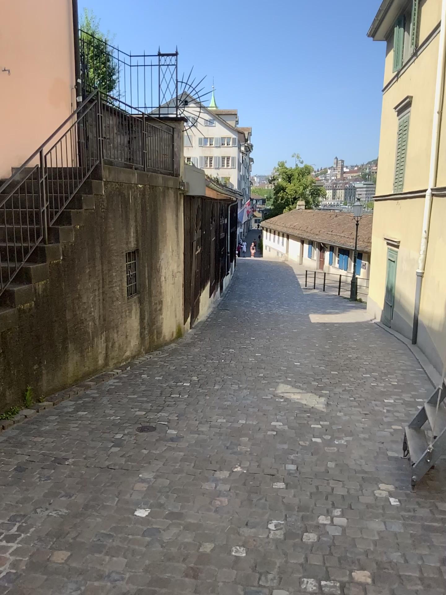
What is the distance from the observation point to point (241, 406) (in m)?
5.00

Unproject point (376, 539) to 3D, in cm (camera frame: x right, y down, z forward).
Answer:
(81, 130, 265)

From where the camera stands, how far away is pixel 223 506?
2969mm

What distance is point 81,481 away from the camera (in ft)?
10.8

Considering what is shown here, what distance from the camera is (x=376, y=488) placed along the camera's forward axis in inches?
128

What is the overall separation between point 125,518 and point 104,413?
6.65 feet

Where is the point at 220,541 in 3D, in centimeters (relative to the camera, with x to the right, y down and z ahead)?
(-2, 129, 260)

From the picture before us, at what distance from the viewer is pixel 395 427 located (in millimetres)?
4465

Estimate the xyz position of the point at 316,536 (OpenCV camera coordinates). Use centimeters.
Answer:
(49, 129, 266)

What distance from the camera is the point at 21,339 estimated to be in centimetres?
475

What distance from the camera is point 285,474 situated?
3441 mm

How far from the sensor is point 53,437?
4.10 m

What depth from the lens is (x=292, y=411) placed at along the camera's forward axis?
15.9 feet

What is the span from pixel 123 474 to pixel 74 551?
35.8 inches

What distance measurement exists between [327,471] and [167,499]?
1167mm
